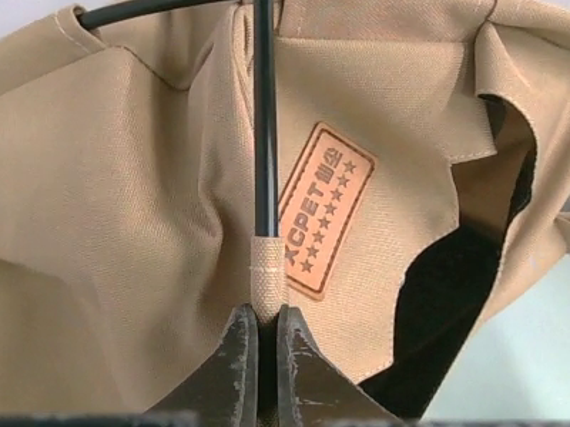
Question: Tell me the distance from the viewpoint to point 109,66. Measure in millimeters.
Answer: 196

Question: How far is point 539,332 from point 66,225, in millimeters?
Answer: 605

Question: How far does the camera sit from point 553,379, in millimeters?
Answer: 605

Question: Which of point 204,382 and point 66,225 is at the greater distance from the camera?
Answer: point 66,225

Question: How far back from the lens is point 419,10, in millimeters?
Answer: 191

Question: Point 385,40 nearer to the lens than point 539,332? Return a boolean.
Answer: true

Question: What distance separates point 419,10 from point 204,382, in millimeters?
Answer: 150

